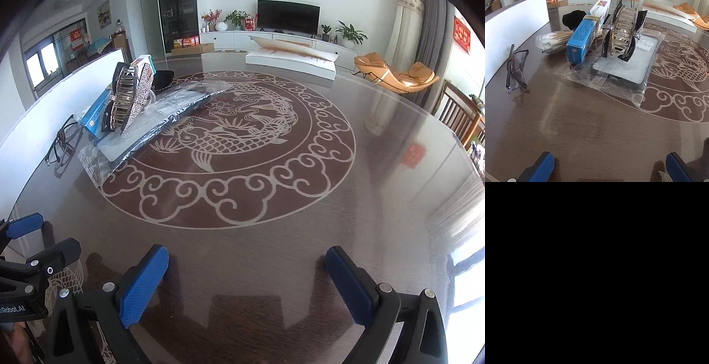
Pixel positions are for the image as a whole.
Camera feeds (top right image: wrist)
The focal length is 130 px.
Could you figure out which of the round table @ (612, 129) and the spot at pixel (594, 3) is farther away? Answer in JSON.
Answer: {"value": "spot at pixel (594, 3)"}
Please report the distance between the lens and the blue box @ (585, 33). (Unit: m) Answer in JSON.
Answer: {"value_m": 0.174}
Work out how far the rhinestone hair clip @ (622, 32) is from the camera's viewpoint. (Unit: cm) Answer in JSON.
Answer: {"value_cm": 17.7}
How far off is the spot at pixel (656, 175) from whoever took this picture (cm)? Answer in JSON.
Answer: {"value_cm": 9.5}
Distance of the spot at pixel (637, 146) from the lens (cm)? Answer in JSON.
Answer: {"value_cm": 11.7}
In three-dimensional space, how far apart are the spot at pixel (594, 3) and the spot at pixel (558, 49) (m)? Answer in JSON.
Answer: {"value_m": 2.837}
